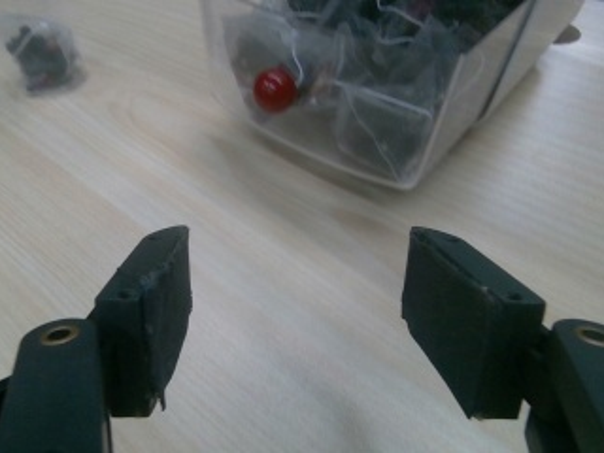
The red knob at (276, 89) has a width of 0.6 in.
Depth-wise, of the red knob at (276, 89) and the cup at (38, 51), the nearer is the red knob.
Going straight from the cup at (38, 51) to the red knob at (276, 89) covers 6.9 in.
